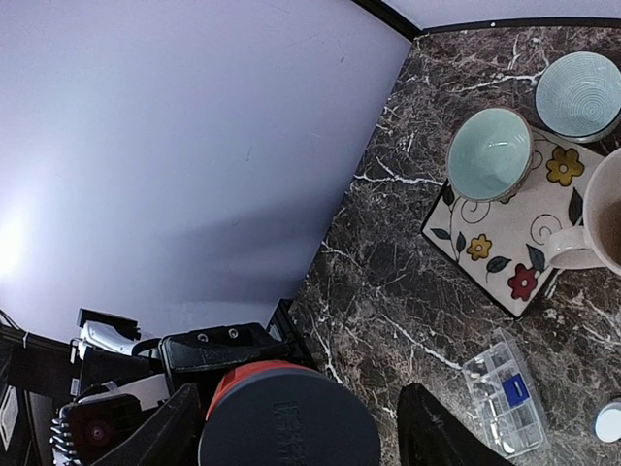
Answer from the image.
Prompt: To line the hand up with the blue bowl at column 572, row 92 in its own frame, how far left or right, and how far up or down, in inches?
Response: right: 12.3 / up: 4.6

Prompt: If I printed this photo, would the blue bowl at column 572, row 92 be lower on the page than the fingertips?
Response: No.

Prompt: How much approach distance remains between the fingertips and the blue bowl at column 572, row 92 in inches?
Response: 10.0

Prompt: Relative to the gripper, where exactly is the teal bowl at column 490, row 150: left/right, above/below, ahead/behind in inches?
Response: right: 9.1 / up: 1.0 / forward: 12.0

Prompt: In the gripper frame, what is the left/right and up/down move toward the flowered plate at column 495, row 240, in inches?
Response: right: 9.3 / down: 3.0

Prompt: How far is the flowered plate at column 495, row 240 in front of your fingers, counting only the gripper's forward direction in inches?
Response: 10.2

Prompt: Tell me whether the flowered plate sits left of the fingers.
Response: No.

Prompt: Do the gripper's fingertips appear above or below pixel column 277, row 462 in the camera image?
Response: Above.

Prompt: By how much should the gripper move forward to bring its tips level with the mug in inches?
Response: 3.6

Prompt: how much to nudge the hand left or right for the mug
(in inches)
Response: right: 8.0

